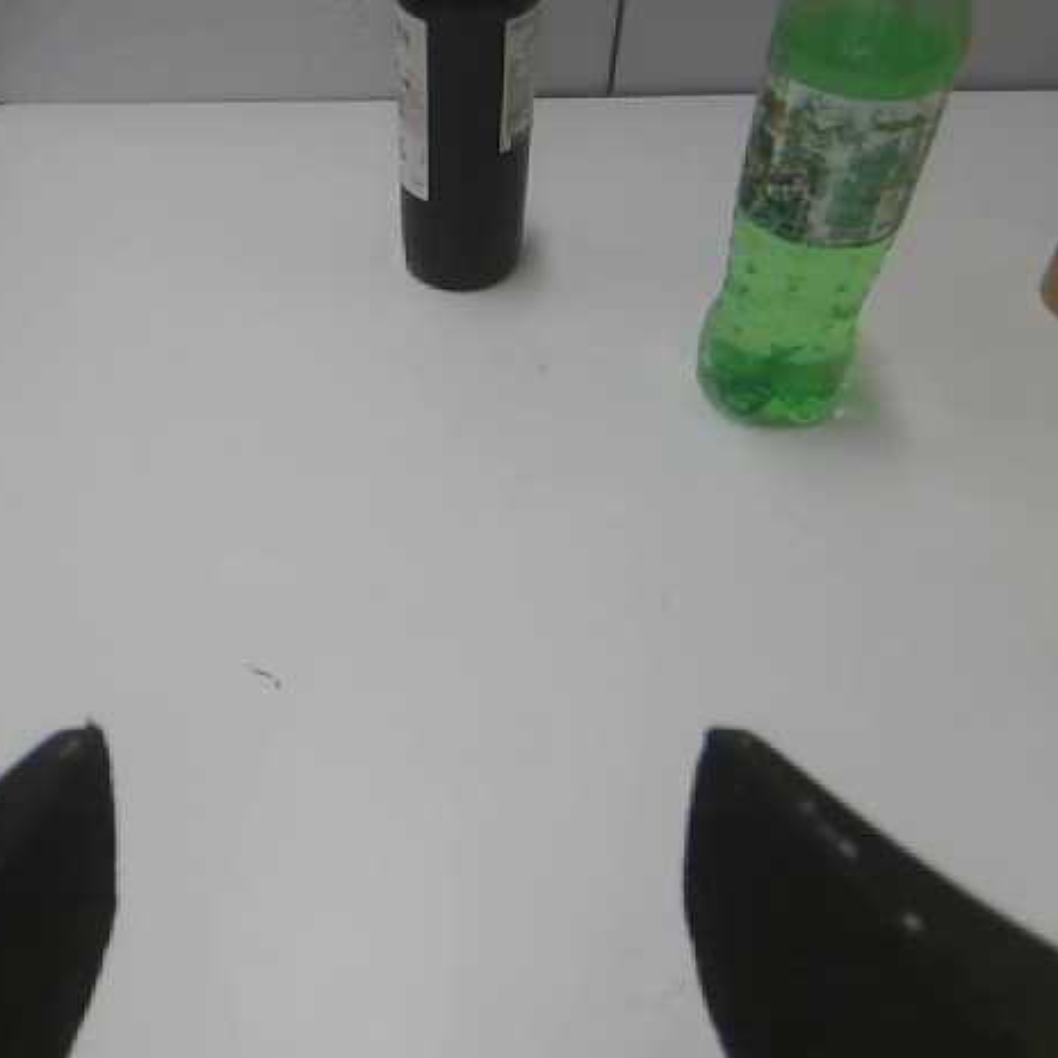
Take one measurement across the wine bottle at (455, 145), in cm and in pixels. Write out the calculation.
Physical size ≈ 5.5 cm
Opposite edges: (397, 145), (527, 145)
Size in the image = 527 - 397 = 130 px
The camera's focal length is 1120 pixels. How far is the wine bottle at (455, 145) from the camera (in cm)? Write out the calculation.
Distance from the camera = focal length * physical size / size in the image = 1120 * 5.5 / 130 = 47.4 cm
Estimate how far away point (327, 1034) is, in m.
0.301
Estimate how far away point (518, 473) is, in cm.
43.6
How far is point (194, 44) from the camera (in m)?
0.608
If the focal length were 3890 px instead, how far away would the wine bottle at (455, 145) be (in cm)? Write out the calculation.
Distance from the camera = focal length * physical size / size in the image = 3890 * 5.5 / 130 = 164.6 cm
